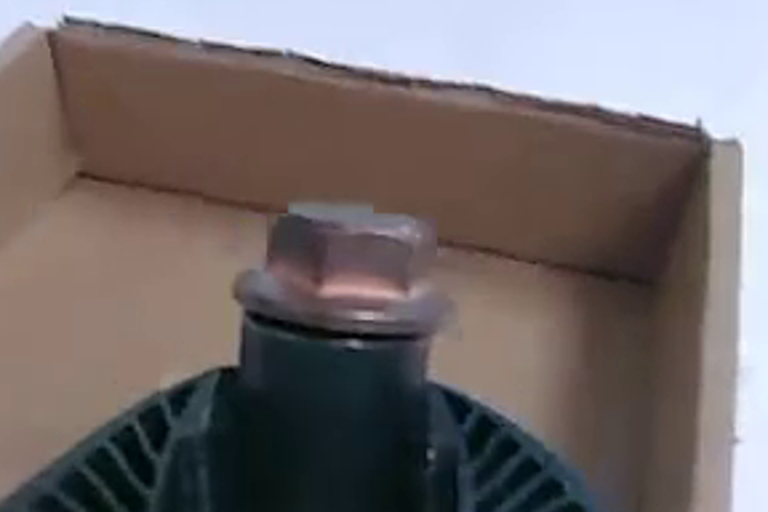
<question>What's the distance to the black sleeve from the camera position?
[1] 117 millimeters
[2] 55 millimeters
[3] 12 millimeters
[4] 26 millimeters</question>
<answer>1</answer>
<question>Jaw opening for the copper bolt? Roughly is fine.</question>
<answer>17 millimeters</answer>
